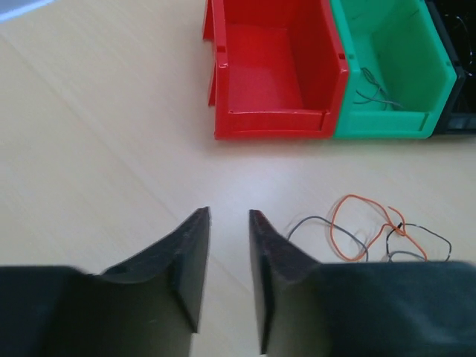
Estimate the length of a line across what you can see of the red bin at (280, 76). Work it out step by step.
True span ≈ 12.0 cm
Edge pixels: (213, 69), (348, 69)
Span in pixels = 348 − 213 = 135 px
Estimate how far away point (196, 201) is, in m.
0.271
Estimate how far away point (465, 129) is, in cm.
32.6
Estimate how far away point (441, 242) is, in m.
0.309
